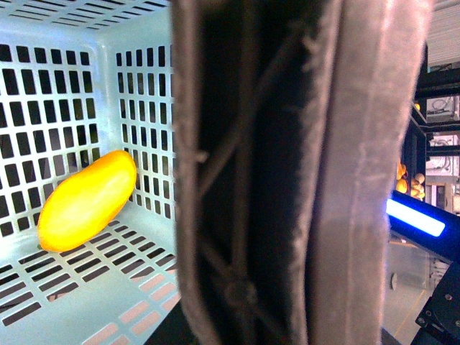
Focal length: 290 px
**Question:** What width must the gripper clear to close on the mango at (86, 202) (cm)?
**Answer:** 6.1 cm

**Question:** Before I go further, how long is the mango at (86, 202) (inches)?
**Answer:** 4.5 in

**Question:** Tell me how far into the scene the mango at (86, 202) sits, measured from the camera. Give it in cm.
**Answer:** 27.8 cm

